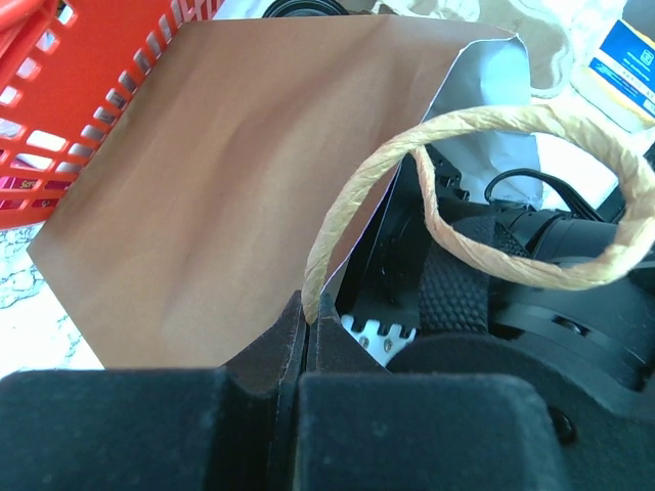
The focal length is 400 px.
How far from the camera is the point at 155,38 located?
0.279 metres

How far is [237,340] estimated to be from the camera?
0.601 feet

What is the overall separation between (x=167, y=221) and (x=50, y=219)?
12.6 centimetres

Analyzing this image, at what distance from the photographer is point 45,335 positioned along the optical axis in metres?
0.363

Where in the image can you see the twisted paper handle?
[491, 121]

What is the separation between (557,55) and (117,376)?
402 mm

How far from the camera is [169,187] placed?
0.820ft

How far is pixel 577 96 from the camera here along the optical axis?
1.449 ft

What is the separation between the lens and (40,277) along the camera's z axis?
36.1 centimetres

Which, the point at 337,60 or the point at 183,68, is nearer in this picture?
the point at 337,60

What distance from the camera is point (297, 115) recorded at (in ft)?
0.649

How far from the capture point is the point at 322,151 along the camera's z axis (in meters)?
0.182

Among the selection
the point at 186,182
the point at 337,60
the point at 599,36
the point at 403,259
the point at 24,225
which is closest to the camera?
the point at 403,259

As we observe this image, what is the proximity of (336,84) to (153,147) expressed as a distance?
0.148m

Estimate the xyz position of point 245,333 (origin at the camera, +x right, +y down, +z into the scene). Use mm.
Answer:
(-39, 38, 182)

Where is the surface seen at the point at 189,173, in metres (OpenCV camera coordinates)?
(-0.086, -0.047, 0.243)

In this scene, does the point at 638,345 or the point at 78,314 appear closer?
the point at 638,345

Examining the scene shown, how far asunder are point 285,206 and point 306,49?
9.1 cm
